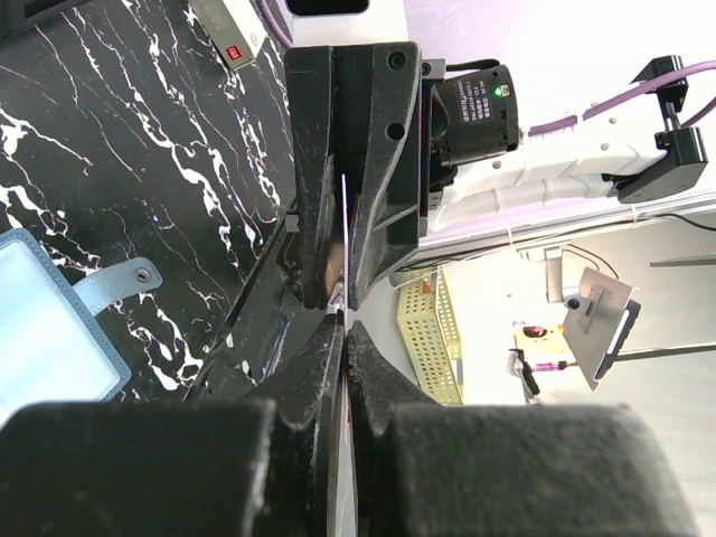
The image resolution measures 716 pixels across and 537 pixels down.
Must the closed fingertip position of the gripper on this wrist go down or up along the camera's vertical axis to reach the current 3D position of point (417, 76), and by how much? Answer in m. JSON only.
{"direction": "up", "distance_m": 0.106}

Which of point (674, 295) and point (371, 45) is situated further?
point (674, 295)

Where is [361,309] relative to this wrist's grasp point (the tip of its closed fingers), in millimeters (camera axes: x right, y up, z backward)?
(21, -41, -546)

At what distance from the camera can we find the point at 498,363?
2761 millimetres

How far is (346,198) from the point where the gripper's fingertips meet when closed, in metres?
0.07

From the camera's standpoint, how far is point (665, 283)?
2.73 m

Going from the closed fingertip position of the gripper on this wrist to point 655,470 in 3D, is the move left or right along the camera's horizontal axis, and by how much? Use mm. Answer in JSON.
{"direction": "right", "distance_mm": 24}

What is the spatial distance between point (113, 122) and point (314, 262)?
22.1cm

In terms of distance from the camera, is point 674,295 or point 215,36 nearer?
point 215,36

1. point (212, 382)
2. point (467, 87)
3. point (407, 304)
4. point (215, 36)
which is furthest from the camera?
point (407, 304)

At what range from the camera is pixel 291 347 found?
46.1 centimetres

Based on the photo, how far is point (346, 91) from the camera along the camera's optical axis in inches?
7.87

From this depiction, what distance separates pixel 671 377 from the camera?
2815mm

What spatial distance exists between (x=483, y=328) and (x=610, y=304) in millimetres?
2187

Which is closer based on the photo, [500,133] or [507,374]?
[500,133]

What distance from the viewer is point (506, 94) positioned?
27.0 cm

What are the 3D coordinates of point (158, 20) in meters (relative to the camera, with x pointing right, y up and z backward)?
(-0.161, 0.210, -0.363)

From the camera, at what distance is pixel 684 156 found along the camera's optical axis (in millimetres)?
328

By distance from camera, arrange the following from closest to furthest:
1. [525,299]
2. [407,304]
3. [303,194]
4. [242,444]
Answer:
1. [242,444]
2. [303,194]
3. [407,304]
4. [525,299]

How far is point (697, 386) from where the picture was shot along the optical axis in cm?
274.7

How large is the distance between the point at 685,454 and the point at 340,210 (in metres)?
3.29

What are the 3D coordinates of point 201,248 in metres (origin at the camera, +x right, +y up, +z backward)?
(-0.122, 0.019, -0.360)

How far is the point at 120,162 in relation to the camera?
296 mm

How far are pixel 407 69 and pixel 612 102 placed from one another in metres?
0.24

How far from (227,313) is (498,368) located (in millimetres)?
2644

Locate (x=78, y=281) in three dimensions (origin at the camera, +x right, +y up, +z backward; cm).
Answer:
(-15.5, -0.6, -24.9)

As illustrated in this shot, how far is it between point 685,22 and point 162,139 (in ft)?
2.27
